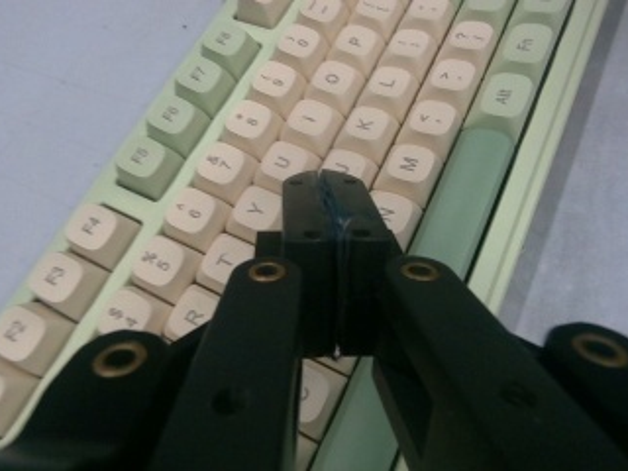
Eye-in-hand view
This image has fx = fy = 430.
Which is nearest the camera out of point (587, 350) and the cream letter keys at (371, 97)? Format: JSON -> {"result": "point (587, 350)"}
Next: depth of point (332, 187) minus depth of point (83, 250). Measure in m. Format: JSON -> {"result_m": -0.031}
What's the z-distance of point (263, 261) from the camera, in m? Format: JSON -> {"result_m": 0.080}
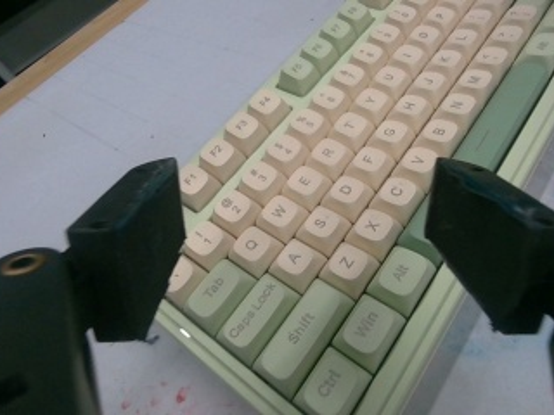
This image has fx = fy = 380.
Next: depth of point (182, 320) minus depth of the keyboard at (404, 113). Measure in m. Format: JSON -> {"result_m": -0.025}
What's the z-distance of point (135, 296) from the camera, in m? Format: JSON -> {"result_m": 0.080}
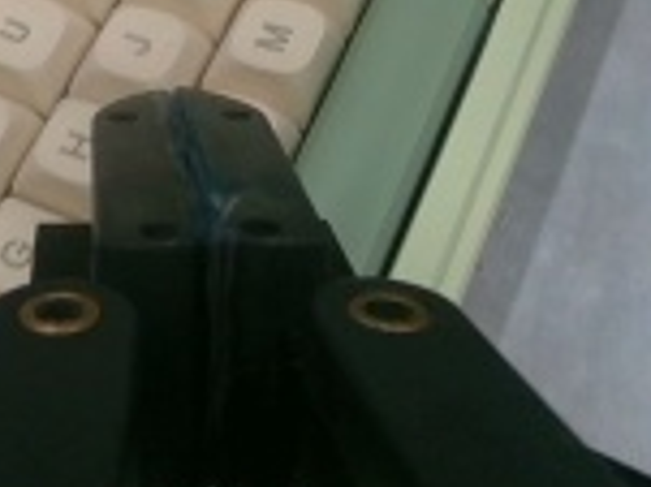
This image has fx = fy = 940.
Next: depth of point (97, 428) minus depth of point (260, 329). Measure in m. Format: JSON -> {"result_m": -0.021}
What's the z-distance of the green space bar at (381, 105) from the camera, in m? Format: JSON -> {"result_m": 0.142}
